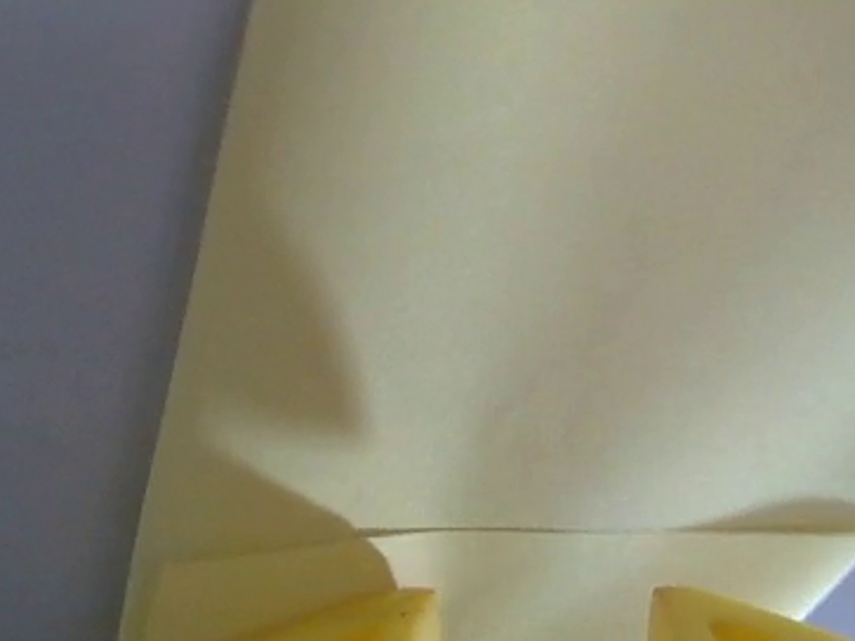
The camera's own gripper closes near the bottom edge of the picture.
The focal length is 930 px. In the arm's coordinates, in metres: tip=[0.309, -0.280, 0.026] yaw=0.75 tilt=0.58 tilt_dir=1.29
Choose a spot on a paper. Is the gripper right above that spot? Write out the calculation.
Paper: at (639, 38)
Spot straight below the gripper: (500, 595)
Offset right in the image ≈ 0.016 m
Offset up in the image ≈ 0.059 m
Image right, in the arm's axes = (cos(yaw), sin(yaw)) = (cos(0.75), sin(0.75)) = (0.732, 0.682)
Image up, in the arm's axes = (-sin(yaw), cos(yaw)) = (-0.682, 0.732)
Move = offset right × image right + offset up × image up = 0.016 × (0.732, 0.682) + 0.059 × (-0.682, 0.732) = (-0.029, 0.054) m
New position = tip + move = (0.309, -0.280) + (-0.029, 0.054) = (0.280, -0.226) m
Length of the move = √((-0.029)² + 0.054²) = 0.061 m
Lined up (within 0.02 m)? 0.061 ≥ 0.02, so no
